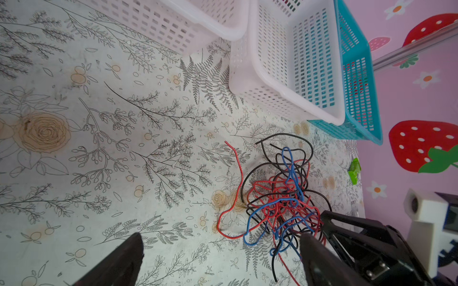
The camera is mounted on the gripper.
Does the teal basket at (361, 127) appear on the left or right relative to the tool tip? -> To bring the tool in line with the teal basket, nudge it right.
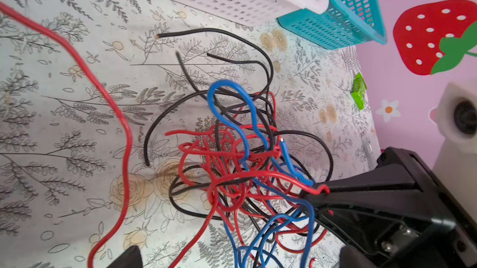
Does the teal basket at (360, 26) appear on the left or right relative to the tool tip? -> To bring the tool in line with the teal basket, nudge it right.
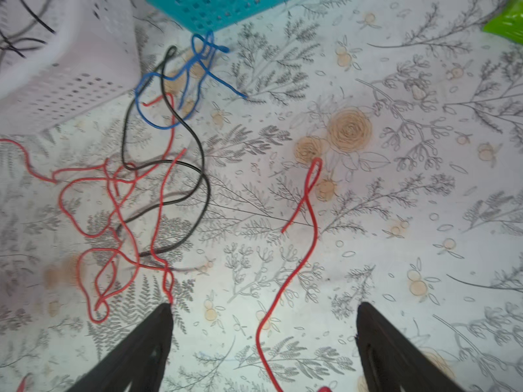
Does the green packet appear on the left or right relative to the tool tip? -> To bring the tool in line with the green packet, nudge it right.
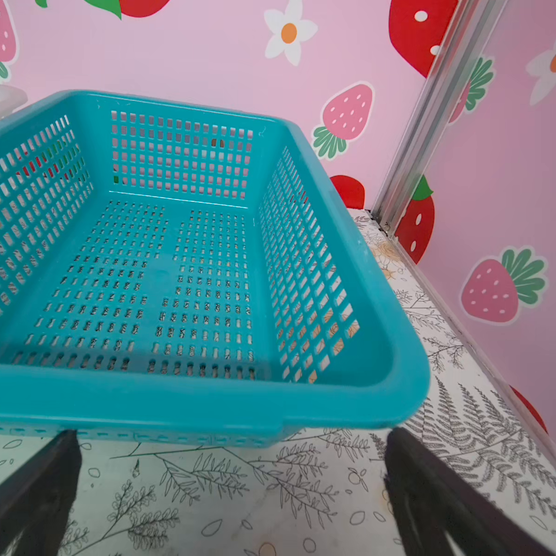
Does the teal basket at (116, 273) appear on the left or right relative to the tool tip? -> To bring the tool in line with the teal basket, nudge it left.
